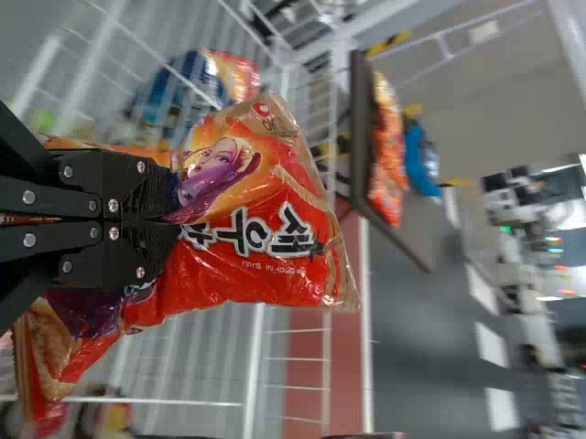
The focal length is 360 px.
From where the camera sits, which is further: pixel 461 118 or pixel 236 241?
pixel 461 118

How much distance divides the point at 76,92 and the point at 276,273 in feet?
0.827

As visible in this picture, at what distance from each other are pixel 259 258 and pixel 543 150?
7.690 ft

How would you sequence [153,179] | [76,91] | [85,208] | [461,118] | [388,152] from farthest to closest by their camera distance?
[461,118] > [388,152] > [76,91] > [153,179] > [85,208]

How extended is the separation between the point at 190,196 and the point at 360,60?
4.782 ft

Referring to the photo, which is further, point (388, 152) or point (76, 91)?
point (388, 152)

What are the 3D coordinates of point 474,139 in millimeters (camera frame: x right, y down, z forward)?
(985, -434, 1991)

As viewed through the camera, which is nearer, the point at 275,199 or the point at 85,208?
the point at 85,208

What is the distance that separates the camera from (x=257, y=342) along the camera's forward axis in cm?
41.5

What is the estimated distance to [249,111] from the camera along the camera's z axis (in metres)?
0.185

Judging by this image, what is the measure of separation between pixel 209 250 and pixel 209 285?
18mm

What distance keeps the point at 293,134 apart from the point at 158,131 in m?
0.372

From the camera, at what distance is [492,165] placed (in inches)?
85.74

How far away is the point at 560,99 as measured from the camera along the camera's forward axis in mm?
1691

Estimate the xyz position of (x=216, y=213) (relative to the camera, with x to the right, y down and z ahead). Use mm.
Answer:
(-38, -2, 169)

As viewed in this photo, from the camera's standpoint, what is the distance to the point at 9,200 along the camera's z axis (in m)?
0.091

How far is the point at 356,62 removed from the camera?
4.671ft

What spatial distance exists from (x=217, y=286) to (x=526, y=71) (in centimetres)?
188.6

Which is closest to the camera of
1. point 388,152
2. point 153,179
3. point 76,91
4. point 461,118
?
point 153,179

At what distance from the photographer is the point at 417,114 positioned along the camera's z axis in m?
1.880

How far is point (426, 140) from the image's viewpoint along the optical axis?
1726mm

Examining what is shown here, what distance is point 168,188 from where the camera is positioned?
0.555 ft

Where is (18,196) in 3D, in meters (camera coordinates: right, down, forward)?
(-0.073, -0.006, 0.094)
